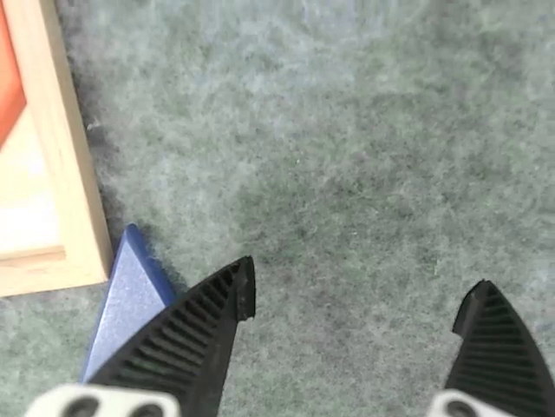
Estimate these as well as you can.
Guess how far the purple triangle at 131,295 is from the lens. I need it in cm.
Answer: Close to 12.8 centimetres.
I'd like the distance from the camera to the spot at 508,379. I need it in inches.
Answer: That's 3.4 inches.
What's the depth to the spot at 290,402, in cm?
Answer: Maybe 14.5 centimetres.
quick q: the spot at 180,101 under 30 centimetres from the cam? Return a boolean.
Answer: True
